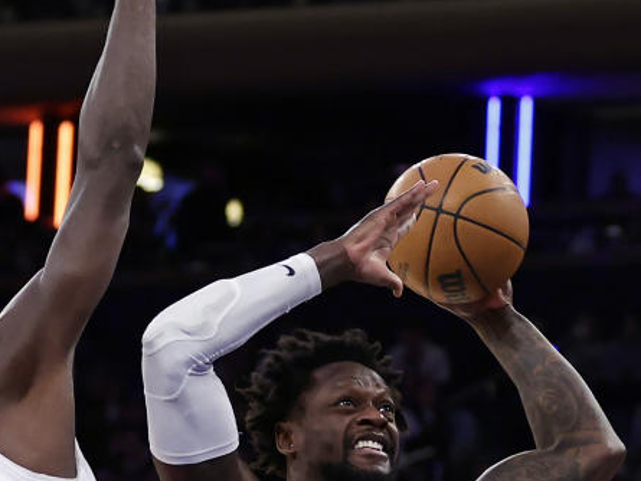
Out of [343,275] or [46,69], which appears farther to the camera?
[46,69]

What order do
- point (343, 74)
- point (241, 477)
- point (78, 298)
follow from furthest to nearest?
point (343, 74) → point (241, 477) → point (78, 298)

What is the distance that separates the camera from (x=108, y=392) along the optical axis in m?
24.9

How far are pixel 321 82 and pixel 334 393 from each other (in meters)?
19.9

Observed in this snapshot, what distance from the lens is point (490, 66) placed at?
26.3m

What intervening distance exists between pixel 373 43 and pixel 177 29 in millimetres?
1552

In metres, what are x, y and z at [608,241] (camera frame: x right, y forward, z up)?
(2.11, 25.50, -0.01)

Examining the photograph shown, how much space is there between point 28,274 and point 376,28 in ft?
10.4

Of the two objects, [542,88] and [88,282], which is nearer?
[88,282]

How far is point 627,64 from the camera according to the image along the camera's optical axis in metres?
25.9

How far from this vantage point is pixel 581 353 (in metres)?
22.8

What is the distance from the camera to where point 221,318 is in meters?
6.17

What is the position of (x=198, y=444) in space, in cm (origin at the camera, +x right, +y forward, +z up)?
(-23, 645, -38)

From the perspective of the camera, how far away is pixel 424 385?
22.5 m

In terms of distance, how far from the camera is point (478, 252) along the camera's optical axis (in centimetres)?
754

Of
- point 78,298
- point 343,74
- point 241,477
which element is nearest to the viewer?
point 78,298

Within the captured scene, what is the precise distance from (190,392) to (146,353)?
0.42 ft

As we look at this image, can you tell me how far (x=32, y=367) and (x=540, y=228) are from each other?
21.0m

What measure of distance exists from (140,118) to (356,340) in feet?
5.10

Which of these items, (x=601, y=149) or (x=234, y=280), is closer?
(x=234, y=280)

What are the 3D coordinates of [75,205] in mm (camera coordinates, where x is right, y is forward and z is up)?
(-408, 5802, 59)

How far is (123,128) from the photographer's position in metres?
5.88

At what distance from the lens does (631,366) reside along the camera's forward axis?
2262 cm
